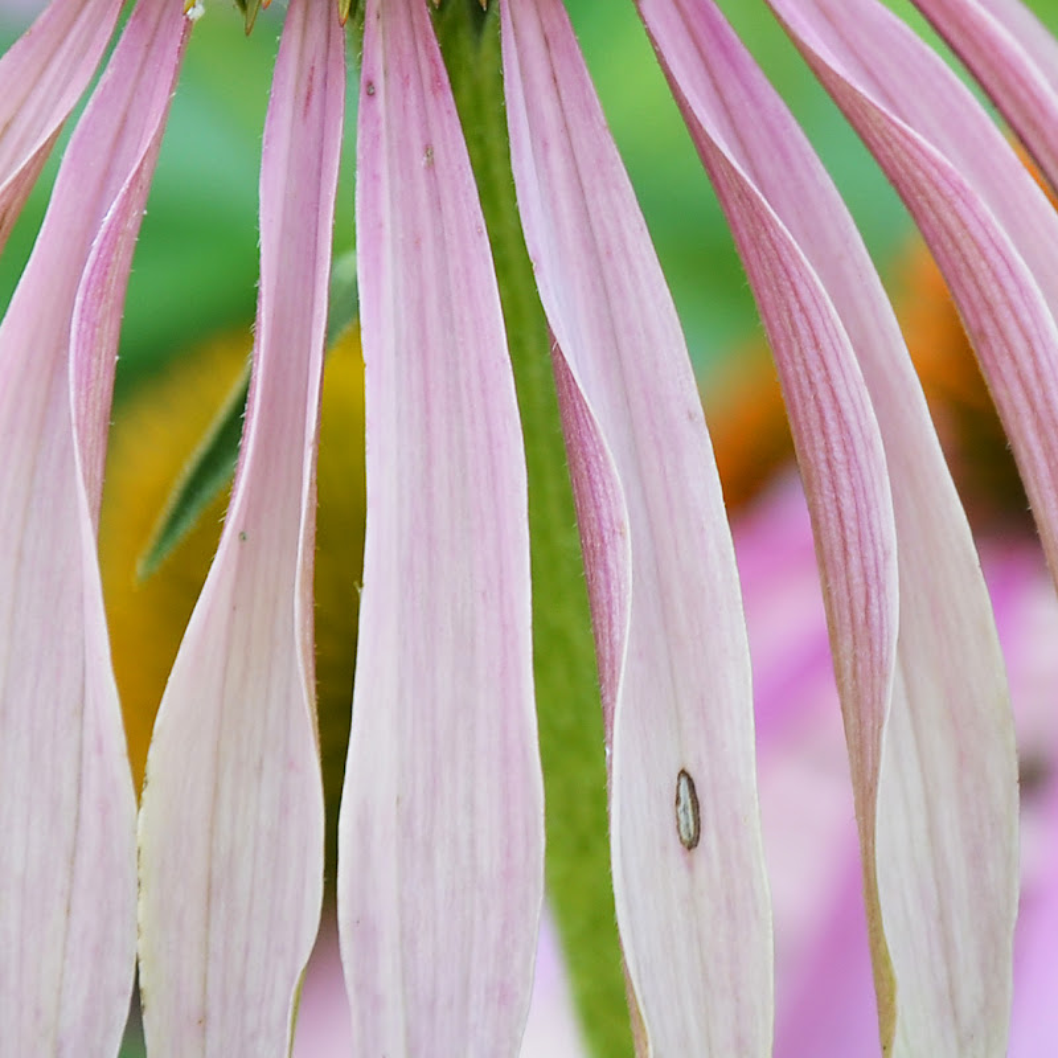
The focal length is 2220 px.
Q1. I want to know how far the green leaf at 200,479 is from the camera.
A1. 11.0cm

